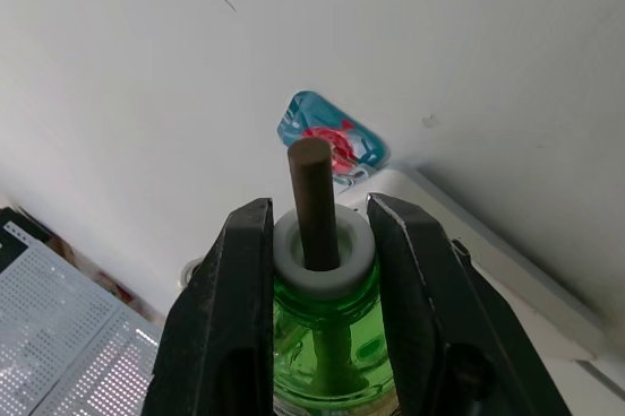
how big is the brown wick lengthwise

Around 0.026 m.

